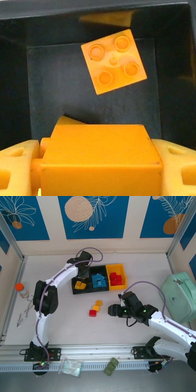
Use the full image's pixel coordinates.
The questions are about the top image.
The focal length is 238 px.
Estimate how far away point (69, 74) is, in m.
0.181
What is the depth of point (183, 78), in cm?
12.1
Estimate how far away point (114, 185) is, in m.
0.065
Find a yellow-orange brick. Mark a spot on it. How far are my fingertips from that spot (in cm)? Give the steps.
Where the fingertips would meet: at (96, 154), depth ≈ 9.4 cm
Yellow-orange brick: at (101, 160), depth ≈ 6.7 cm
Forward = object depth − fingertip depth = 6.7 − 9.4 = -2.7 cm
Right of the fingertips ≈ 0.1 cm
Down from the fingertips ≈ -0.8 cm
Distance = √(forward² + right² + down²) = √((-2.7)² + 0.1² + (-0.8)²) = 2.8 cm
